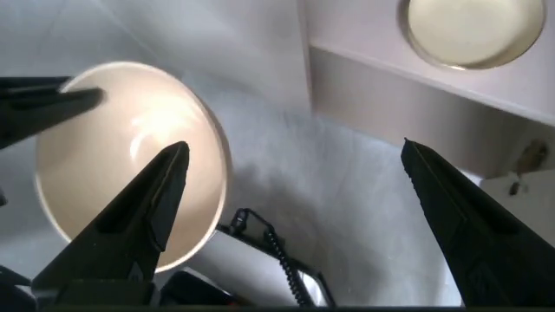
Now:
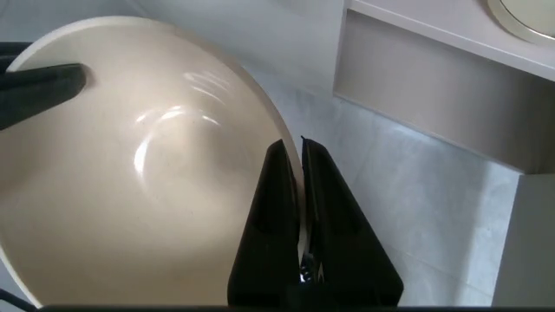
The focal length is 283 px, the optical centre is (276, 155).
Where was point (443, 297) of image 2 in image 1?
[423, 297]
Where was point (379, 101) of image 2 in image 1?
[355, 119]
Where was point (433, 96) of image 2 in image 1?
[402, 113]
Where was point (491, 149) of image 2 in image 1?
[455, 159]
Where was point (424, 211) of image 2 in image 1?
[402, 217]
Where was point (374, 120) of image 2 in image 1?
[353, 136]
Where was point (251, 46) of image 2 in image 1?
[239, 75]
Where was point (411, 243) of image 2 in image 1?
[392, 248]
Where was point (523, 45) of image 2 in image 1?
[436, 72]
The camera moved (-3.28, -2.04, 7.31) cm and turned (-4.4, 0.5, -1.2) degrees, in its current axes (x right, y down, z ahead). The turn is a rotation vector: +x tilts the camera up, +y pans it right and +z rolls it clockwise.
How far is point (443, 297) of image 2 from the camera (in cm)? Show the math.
Match in image 1: (423, 297)
Lens distortion: small
Corrected for the turn = (423, 297) rotated by (4.4, -0.5, 1.2) degrees = (412, 273)
Parallax in x = 412 - 443 = -31 px
Pixels from centre = 412 - 276 = 136 px
Depth = (focal length * move right - pixels from centre * move ahead) / parallax = (283 * (-3.28) - 136 * 7.31) / (-31) = (-928.24 - 994.16) / (-31) = -1922.4 / (-31) = 62.0 cm
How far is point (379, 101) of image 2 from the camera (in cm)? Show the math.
Match in image 1: (355, 119)
Lens distortion: small
Corrected for the turn = (355, 119) rotated by (4.4, -0.5, 1.2) degrees = (354, 98)
Parallax in x = 354 - 379 = -25 px
Pixels from centre = 354 - 276 = 78 px
Depth = (focal length * move right - pixels from centre * move ahead) / parallax = (283 * (-3.28) - 78 * 7.31) / (-25) = (-928.24 - 570.18) / (-25) = -1498.42 / (-25) = 59.9 cm
